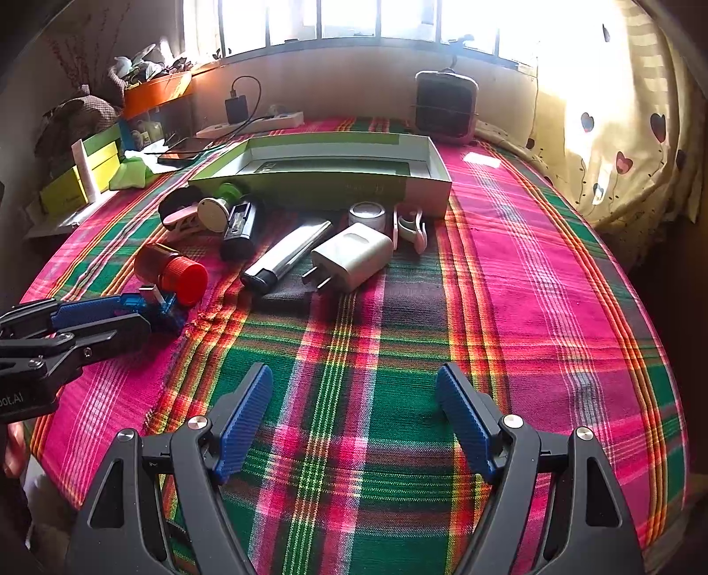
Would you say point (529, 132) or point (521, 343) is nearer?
point (521, 343)

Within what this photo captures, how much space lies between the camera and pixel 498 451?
2.48 inches

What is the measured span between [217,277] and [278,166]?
0.666ft

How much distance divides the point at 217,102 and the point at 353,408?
0.830 m

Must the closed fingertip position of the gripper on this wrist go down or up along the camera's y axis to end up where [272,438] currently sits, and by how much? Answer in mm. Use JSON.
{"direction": "down", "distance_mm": 24}

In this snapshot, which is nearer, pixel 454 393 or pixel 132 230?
pixel 454 393

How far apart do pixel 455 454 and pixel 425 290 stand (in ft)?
0.313

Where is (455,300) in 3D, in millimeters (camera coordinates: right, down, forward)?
(61, 2, 155)

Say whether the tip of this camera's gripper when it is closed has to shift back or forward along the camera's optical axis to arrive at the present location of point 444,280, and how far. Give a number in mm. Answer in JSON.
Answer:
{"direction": "forward", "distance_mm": 37}

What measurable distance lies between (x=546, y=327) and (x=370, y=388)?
0.118m

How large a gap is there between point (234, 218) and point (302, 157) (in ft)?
0.611

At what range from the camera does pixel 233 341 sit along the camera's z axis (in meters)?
0.137

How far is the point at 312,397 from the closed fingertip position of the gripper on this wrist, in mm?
25

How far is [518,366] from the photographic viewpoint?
0.400 ft

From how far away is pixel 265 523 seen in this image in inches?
2.97

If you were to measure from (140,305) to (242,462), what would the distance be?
116 millimetres

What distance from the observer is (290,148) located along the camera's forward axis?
318mm

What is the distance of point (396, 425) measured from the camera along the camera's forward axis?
0.107 metres

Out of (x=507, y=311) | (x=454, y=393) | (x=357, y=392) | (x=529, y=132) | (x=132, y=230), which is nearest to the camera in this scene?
(x=454, y=393)

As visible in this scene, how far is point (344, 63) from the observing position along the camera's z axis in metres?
0.464

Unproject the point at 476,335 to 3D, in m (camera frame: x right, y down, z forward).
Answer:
(0.069, 0.021, 0.139)

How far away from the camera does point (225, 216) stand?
196mm

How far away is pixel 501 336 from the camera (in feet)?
0.449

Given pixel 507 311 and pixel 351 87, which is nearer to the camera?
pixel 507 311

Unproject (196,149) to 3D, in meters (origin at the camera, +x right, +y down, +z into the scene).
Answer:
(-0.293, -0.279, 0.397)

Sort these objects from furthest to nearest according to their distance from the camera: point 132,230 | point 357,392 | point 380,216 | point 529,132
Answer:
point 529,132 > point 132,230 > point 380,216 > point 357,392

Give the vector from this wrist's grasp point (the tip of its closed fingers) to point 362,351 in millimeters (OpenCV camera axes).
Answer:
(4, -10, 4)
